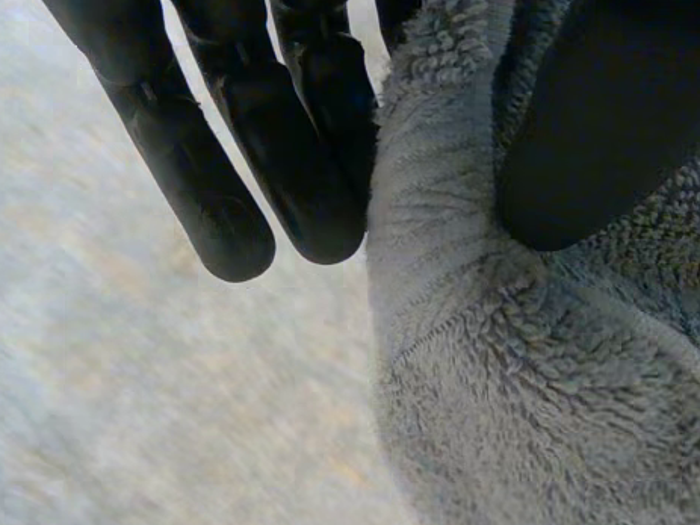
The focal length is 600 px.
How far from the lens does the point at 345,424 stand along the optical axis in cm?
59.2

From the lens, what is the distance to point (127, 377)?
57.0 centimetres

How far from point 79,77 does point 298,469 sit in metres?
0.427

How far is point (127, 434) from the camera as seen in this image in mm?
569

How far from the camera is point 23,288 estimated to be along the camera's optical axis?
0.562m

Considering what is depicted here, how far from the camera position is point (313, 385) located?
59.0cm

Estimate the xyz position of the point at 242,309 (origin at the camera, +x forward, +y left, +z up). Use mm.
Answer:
(584, 103, -45)

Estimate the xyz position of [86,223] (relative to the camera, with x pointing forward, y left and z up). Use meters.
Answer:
(0.570, 0.244, 0.037)

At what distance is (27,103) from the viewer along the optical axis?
1.856 ft

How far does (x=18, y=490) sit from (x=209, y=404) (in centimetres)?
18.2

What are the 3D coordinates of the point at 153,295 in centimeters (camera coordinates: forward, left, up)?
(57.5, 18.5, -3.2)

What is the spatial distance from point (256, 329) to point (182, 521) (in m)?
0.195

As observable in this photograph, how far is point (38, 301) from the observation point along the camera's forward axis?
1.847ft

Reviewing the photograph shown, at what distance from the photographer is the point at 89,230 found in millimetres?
570

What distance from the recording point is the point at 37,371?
56.1cm

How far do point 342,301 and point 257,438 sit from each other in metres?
0.155
